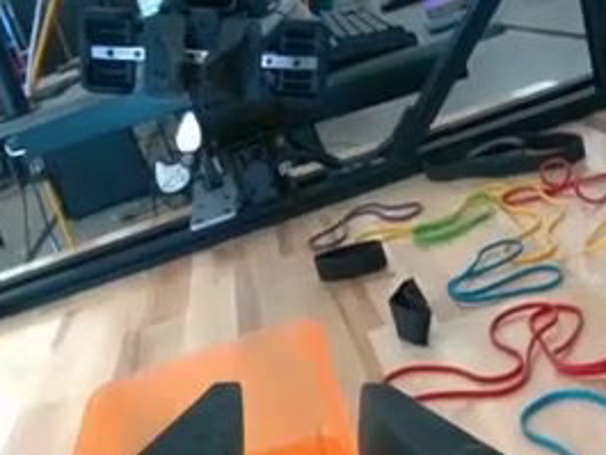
* **pixel 499,211 depth estimate:** 60.7 cm.
* **depth to pixel 298,382:** 35.4 cm.
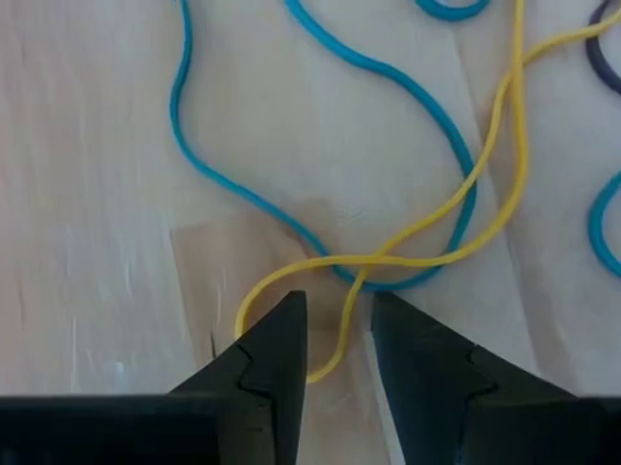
* **pixel 612,243 depth estimate:** 11.2 cm.
* **depth to the wooden counter at 29,194:** 10.8 cm.
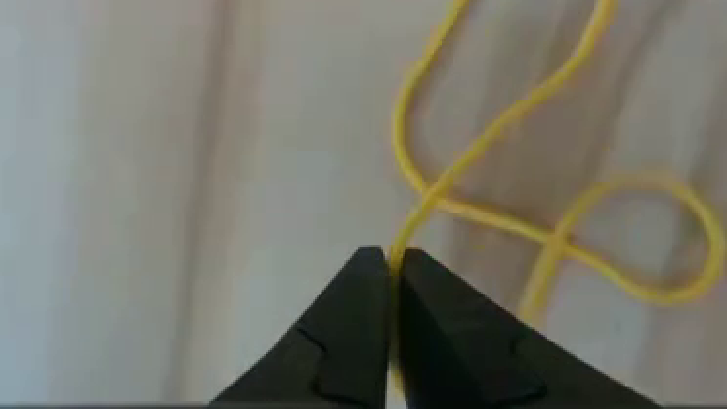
* **pixel 59,20 depth estimate:** 13.3 cm.
* **depth to pixel 598,182:** 13.0 cm.
